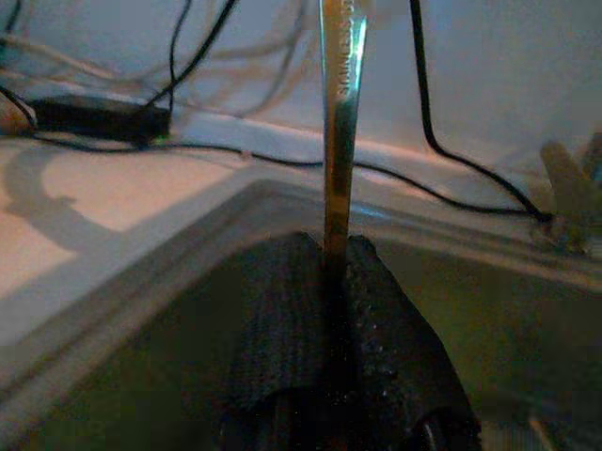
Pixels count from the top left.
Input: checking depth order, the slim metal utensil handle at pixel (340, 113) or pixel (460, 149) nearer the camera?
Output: the slim metal utensil handle at pixel (340, 113)
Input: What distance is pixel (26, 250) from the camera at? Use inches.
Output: 8.6 in
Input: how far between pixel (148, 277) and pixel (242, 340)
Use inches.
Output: 6.2 in
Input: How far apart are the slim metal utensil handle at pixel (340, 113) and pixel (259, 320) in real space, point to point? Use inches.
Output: 1.7 in
